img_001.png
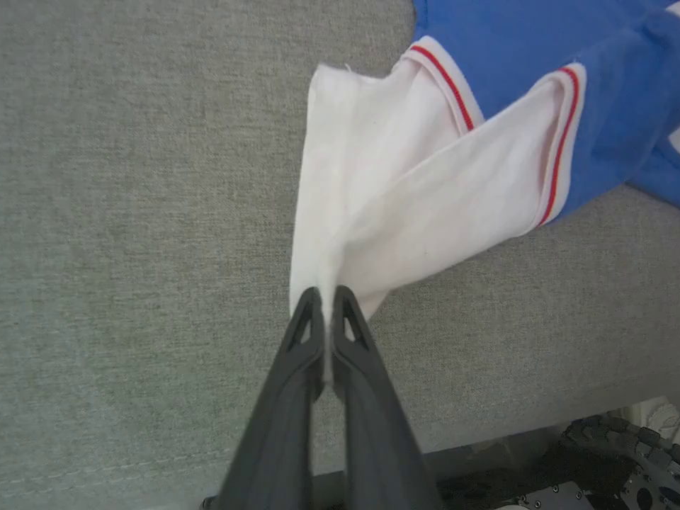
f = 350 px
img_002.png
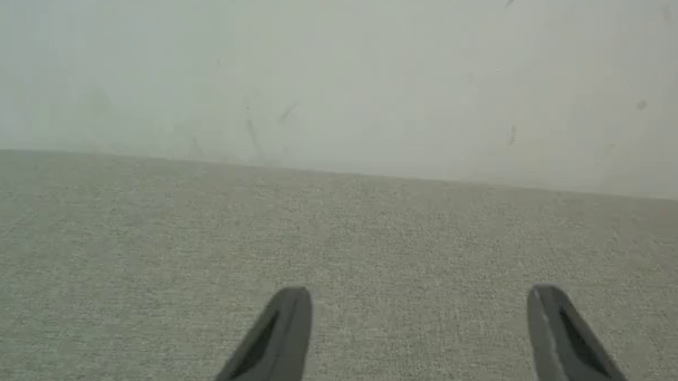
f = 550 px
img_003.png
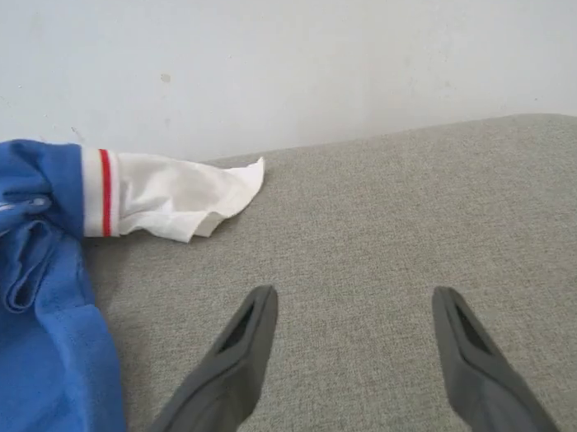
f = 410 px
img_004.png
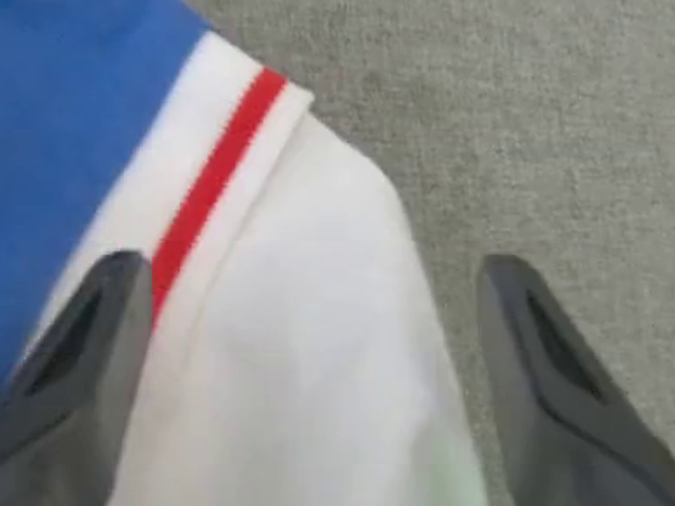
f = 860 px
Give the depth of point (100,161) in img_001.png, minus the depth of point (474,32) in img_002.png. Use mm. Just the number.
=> -369
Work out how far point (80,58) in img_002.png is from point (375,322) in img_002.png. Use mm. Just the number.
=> 420
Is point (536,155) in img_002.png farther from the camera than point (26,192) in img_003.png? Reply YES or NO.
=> YES.
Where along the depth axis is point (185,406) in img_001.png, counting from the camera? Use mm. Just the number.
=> 133
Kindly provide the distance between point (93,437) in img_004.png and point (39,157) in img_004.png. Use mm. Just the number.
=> 42
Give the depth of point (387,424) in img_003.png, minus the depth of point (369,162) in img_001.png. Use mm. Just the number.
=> 31
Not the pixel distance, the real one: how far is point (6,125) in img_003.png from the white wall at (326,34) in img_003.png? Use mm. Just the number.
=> 373
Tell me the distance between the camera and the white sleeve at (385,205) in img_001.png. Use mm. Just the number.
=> 124
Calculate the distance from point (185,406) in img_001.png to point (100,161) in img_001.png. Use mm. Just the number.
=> 101
